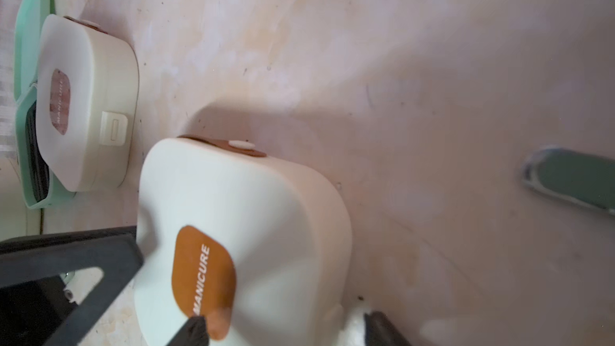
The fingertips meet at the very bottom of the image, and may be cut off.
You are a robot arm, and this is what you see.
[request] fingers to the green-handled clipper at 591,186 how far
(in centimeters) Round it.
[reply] 10 cm.
